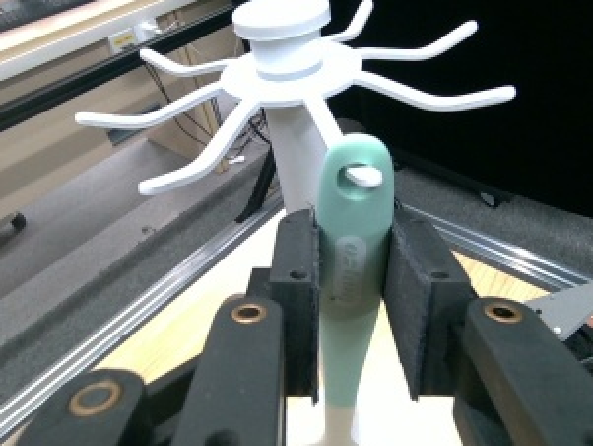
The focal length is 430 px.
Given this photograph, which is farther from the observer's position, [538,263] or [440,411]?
[538,263]

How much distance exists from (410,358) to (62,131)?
1434 mm

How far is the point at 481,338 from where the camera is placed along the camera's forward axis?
0.208ft

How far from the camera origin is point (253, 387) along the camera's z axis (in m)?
0.055

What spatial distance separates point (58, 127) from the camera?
127.2 centimetres

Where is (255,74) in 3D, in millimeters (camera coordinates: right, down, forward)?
(-12, -42, 121)

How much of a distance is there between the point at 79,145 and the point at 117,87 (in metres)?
0.214

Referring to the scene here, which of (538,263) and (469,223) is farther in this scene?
(469,223)

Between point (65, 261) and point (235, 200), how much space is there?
25.17 inches

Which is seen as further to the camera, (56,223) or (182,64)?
(56,223)

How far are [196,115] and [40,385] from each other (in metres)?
1.010

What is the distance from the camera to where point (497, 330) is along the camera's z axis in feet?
0.211

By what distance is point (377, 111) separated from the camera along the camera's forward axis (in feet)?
5.028

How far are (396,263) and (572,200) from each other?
1394 millimetres

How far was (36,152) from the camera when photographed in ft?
4.127

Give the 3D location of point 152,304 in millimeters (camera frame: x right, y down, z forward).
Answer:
(-446, 254, 1339)

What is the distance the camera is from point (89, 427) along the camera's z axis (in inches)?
2.05

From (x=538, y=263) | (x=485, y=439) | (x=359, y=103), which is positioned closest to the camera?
(x=485, y=439)

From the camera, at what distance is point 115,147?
4.733 ft

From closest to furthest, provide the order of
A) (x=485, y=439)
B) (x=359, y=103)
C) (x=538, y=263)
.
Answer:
(x=485, y=439) → (x=538, y=263) → (x=359, y=103)

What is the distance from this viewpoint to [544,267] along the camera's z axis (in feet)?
4.107

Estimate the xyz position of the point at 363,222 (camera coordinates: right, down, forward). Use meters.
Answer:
(0.015, 0.000, 0.093)

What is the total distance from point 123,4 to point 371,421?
1367 millimetres
